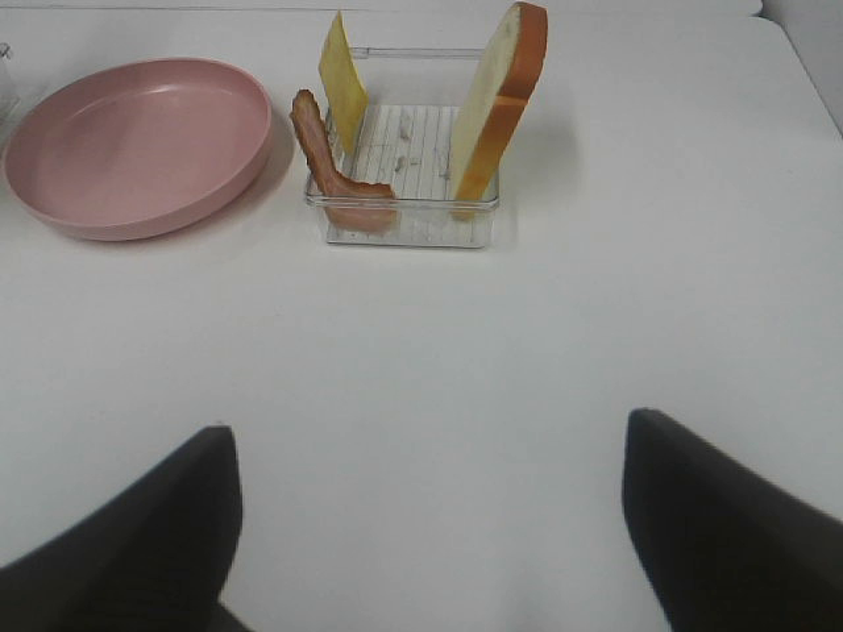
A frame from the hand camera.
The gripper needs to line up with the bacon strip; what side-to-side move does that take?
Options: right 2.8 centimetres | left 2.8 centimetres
left 2.8 centimetres

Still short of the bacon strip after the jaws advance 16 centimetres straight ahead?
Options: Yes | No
Yes

